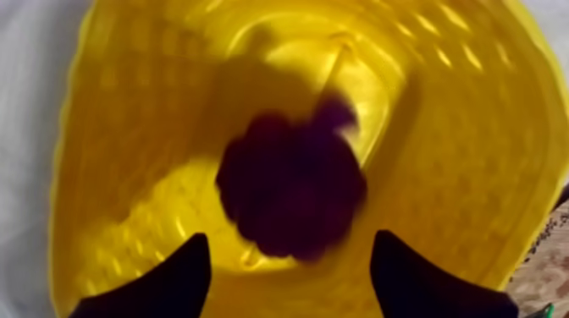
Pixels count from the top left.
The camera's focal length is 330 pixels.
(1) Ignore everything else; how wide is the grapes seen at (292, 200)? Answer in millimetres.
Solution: 93 mm.
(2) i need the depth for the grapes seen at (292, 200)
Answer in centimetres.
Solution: 20.8 cm.
